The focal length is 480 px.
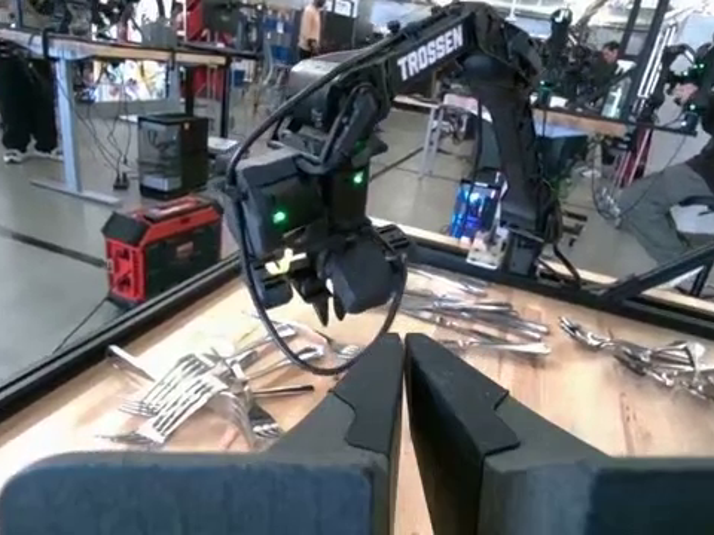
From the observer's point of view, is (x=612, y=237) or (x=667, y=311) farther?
(x=612, y=237)

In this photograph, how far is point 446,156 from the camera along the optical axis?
4983 millimetres

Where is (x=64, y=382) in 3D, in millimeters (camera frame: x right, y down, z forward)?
(-264, 104, 434)

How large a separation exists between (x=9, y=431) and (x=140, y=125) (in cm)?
334.2

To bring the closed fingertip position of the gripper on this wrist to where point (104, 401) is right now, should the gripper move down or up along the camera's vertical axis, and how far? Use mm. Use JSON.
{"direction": "down", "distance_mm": 97}

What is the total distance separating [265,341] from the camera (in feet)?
1.75

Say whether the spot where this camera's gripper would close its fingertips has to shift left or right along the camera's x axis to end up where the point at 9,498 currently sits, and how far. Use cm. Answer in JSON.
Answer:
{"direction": "left", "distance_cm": 3.6}

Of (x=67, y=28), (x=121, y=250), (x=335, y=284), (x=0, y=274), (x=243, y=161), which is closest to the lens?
(x=243, y=161)

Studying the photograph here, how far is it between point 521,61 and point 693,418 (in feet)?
1.40

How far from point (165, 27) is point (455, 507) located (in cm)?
395.5

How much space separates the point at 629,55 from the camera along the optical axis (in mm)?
2048

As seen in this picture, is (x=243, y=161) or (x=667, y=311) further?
(x=667, y=311)

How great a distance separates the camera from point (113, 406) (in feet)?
1.36

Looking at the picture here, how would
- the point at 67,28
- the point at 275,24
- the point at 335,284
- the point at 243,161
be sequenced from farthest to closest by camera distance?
1. the point at 275,24
2. the point at 67,28
3. the point at 335,284
4. the point at 243,161

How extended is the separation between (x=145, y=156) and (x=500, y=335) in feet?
10.96

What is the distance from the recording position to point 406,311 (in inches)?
25.26

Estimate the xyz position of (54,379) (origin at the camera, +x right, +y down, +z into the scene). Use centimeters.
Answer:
(-26.9, 10.0, 42.7)

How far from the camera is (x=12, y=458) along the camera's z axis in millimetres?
354

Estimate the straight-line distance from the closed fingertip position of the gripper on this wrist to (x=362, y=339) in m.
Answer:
0.46

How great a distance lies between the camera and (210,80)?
179.07 inches

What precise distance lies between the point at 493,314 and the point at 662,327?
0.26 meters

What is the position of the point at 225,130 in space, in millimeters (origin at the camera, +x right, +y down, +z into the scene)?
(-1264, -1322, 4648)

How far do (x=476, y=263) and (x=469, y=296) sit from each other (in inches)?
3.54

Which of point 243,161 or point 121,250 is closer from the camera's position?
point 243,161

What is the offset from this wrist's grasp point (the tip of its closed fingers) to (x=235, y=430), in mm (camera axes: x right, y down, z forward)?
(-114, 118, 298)

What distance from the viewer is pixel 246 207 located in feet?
1.25

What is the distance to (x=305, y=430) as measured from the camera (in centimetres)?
6.3
